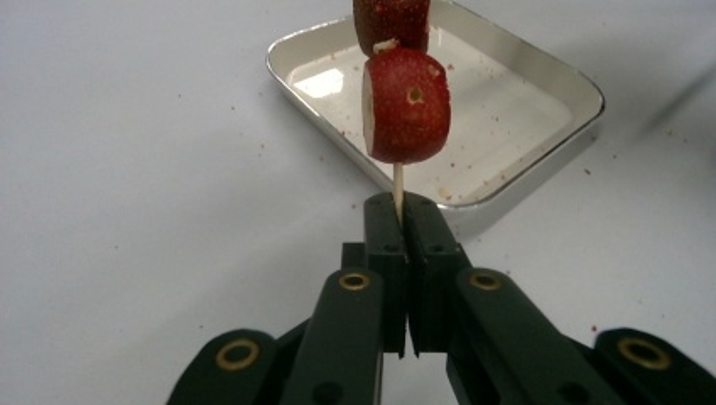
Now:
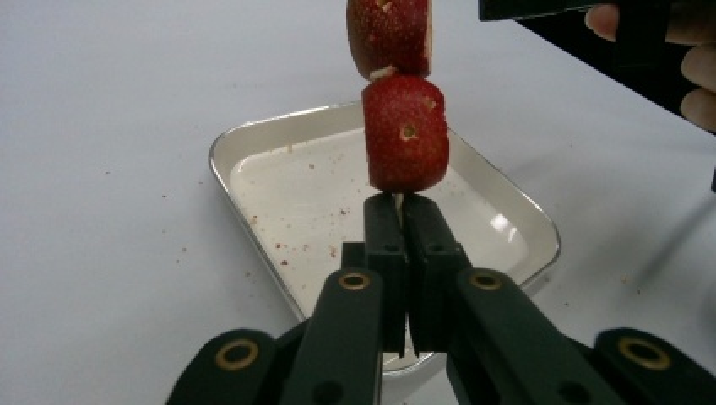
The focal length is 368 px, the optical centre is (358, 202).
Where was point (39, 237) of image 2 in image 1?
[142, 148]
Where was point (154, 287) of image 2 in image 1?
[246, 175]
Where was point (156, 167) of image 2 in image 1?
[219, 86]
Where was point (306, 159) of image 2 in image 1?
[350, 64]
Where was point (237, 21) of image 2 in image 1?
out of view
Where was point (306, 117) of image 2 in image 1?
[343, 24]
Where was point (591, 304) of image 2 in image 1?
[639, 155]
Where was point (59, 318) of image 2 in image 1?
[179, 203]
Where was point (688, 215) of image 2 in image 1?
out of view
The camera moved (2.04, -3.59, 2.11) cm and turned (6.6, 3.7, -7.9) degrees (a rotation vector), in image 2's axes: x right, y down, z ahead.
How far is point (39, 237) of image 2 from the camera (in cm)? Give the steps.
Same point in image 1: (142, 148)
Lens distortion: small
Without the rotation = (142, 148) rotated by (-6.6, -3.7, 7.9) degrees = (119, 158)
Parallax in x = 119 - 39 = 80 px
Pixels from centre = 119 - 358 = -239 px
Depth = (focal length × move right - pixels from centre × move ahead) / parallax = (368 × 2.04 - (-239) × 2.11) / 80 = (750.72 - (-504.29)) / 80 = 1255.01 / 80 = 15.7 cm
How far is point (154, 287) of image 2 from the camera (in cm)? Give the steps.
Same point in image 1: (246, 175)
Lens distortion: small
Without the rotation = (246, 175) rotated by (-6.6, -3.7, 7.9) degrees = (222, 200)
Parallax in y = 200 - 287 = -87 px
Pixels from centre = 200 - 202 = -2 px
Depth = (focal length × move down - pixels from centre × move ahead) / parallax = (368 × (-3.59) - (-2) × 2.11) / (-87) = (-1321.12 - (-4.22)) / (-87) = -1316.9 / (-87) = 15.1 cm
